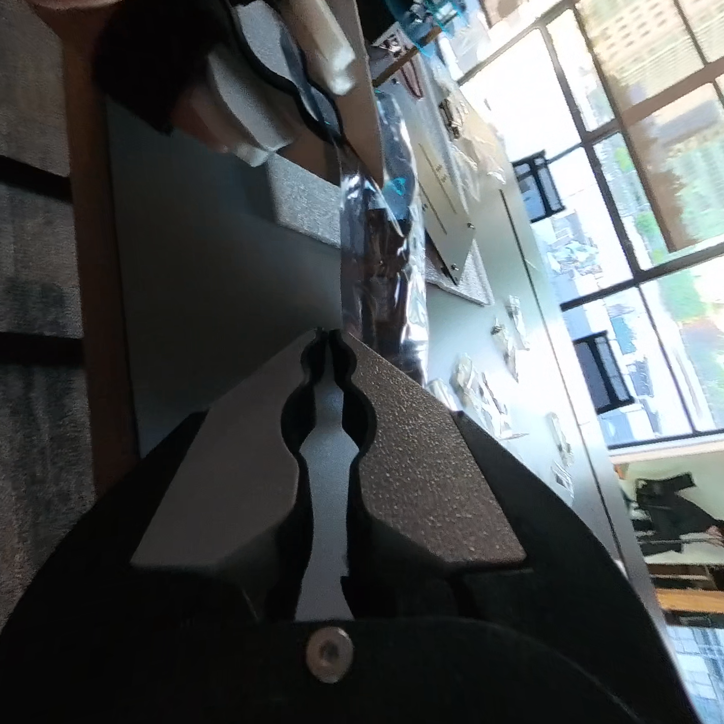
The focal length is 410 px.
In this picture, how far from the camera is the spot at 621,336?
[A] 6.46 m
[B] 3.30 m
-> B
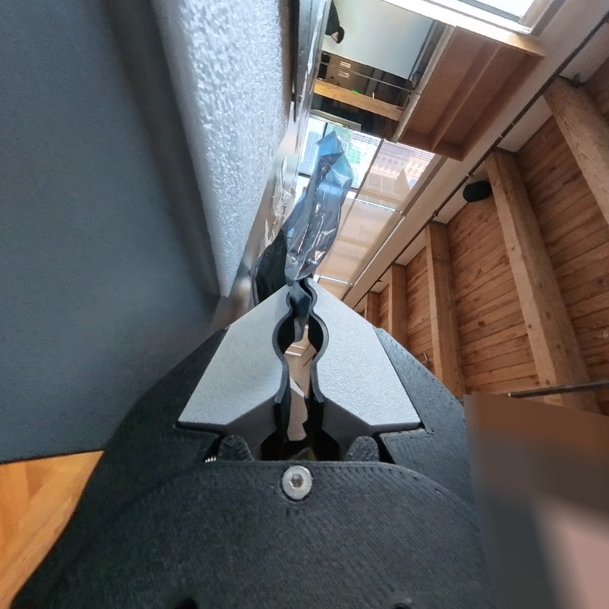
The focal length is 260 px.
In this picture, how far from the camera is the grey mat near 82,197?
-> 0.04 m
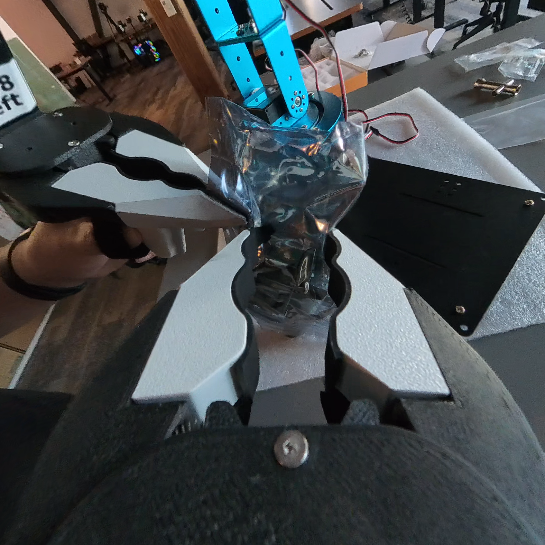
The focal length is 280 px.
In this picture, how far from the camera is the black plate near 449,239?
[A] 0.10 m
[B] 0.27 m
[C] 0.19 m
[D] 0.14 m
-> C
